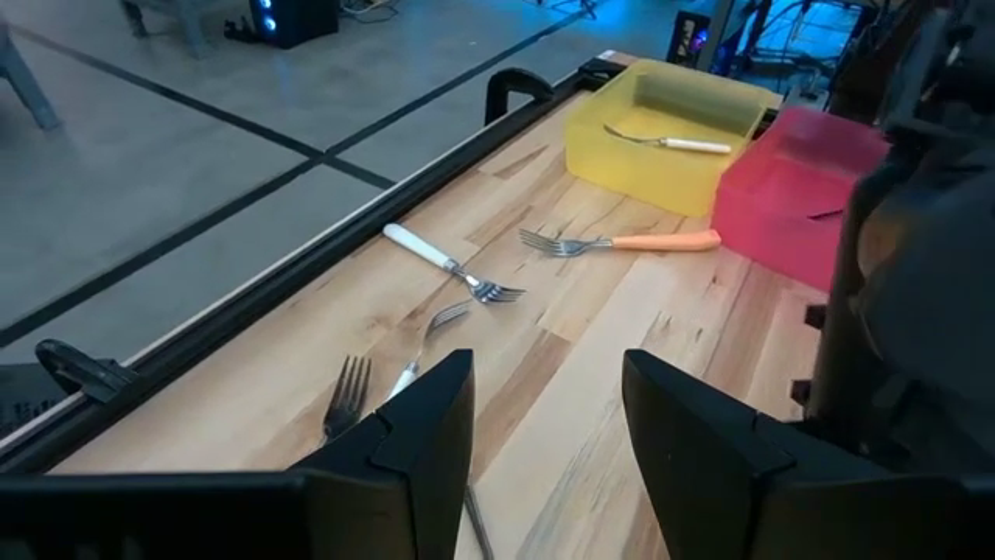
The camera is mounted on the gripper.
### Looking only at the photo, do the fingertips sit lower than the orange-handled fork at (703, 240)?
yes

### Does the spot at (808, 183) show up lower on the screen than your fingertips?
no

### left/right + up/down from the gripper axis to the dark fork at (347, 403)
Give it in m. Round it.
0.12 m left and 0.15 m down

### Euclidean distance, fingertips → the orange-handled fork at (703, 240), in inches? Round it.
approximately 17 in

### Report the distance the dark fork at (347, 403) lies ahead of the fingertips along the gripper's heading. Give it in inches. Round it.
approximately 8 in

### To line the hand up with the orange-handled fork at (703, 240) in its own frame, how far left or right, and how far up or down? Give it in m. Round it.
0.19 m right and 0.07 m down

